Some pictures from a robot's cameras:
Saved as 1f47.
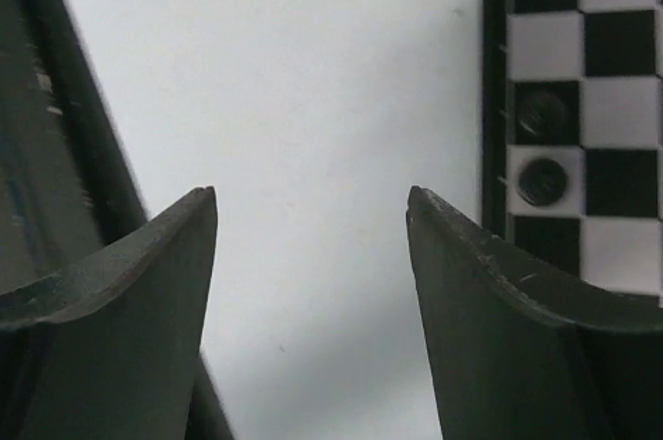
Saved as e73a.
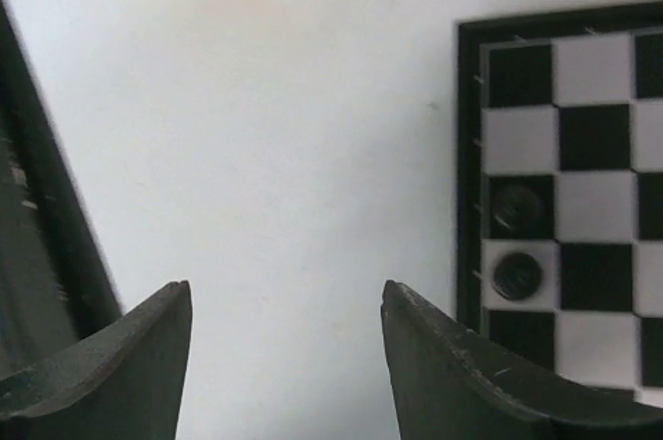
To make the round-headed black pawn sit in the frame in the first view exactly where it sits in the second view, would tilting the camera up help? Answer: yes
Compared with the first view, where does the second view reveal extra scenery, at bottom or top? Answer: top
